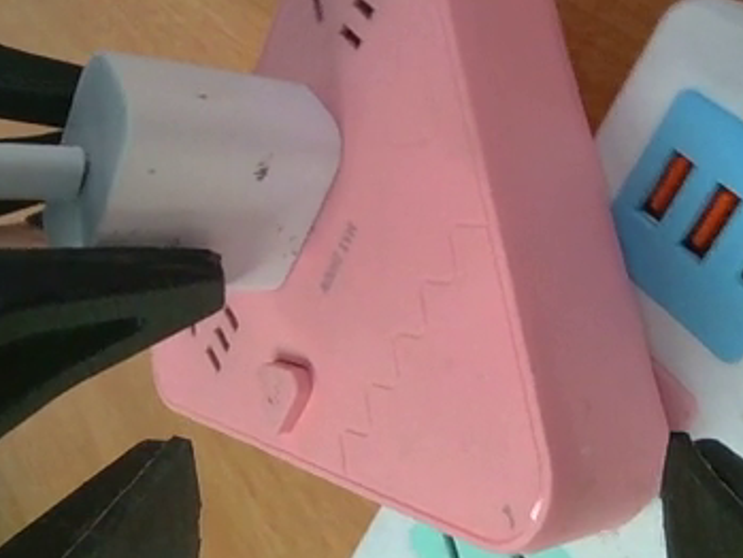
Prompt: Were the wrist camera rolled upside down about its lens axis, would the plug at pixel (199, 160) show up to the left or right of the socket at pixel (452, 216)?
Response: right

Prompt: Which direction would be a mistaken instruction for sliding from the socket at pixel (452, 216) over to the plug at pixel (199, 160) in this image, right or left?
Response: right

